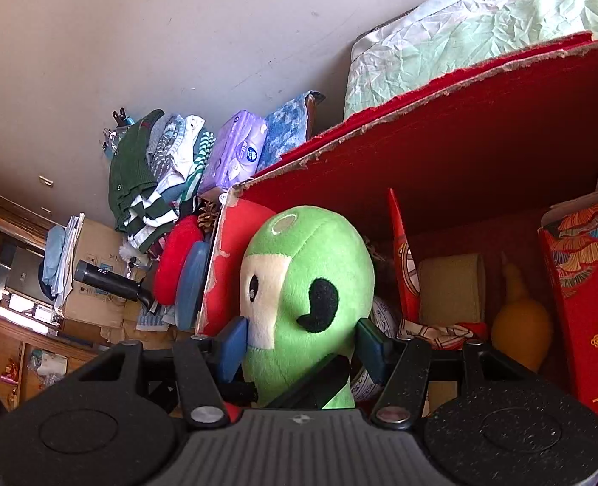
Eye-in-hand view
Who's farther from the camera here, pixel (x=302, y=331) or pixel (x=117, y=97)?
Answer:
pixel (x=117, y=97)
i need the depth for pixel (x=77, y=88)
Give it in mm.
Answer:
632
For the log: distance between pixel (x=77, y=88) and pixel (x=413, y=71), in mm?
Answer:
833
How far is pixel (x=413, y=71) from where the picture was taken, in mm?
Answer:
323
